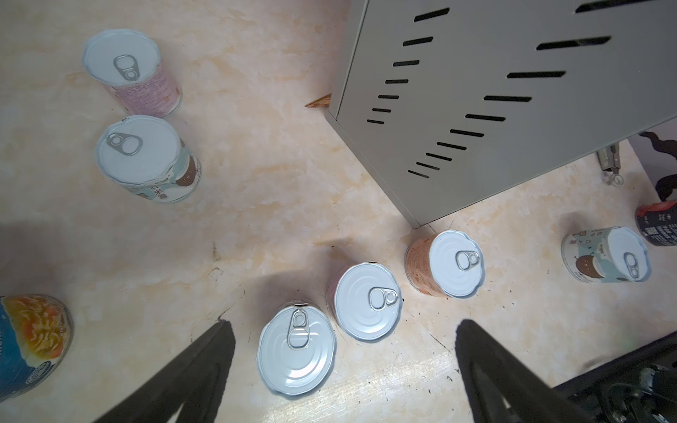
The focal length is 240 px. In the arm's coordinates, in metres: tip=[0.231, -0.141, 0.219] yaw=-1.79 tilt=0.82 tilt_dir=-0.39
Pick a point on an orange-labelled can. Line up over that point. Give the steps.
Orange-labelled can: pixel (450, 263)
Going straight down, the gripper lands at: (313, 309)
Error right in the picture ≈ 0.160 m
Error up in the picture ≈ 0.043 m
Picture right, in the arm's axes = (cos(yaw), sin(yaw)) = (cos(-1.79), sin(-1.79)) = (-0.217, -0.976)
Picture up, in the arm's axes = (-sin(yaw), cos(yaw)) = (0.976, -0.217)
Move = error right × picture right + error up × picture up = 0.160 × (-0.217, -0.976) + 0.043 × (0.976, -0.217) = (0.007, -0.165) m
Goal = tip + move = (0.231, -0.141) + (0.007, -0.165) = (0.238, -0.306) m
Length of the move = √(0.007² + (-0.165)²) = 0.165 m
Lined up already (within 0.02 m)? 0.165 ≥ 0.02, so no
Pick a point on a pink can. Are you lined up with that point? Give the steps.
Pink can: pixel (128, 69)
Going straight down, the gripper lands at: (313, 309)
Error right in the picture ≈ -0.214 m
Error up in the picture ≈ 0.236 m
Picture right, in the arm's axes = (cos(yaw), sin(yaw)) = (cos(-1.79), sin(-1.79)) = (-0.217, -0.976)
Picture up, in the arm's axes = (-sin(yaw), cos(yaw)) = (0.976, -0.217)
Move = error right × picture right + error up × picture up = -0.214 × (-0.217, -0.976) + 0.236 × (0.976, -0.217) = (0.277, 0.158) m
Goal = tip + move = (0.231, -0.141) + (0.277, 0.158) = (0.508, 0.017) m
Length of the move = √(0.277² + 0.158²) = 0.319 m
Lined up (within 0.02 m)? 0.319 ≥ 0.02, so no
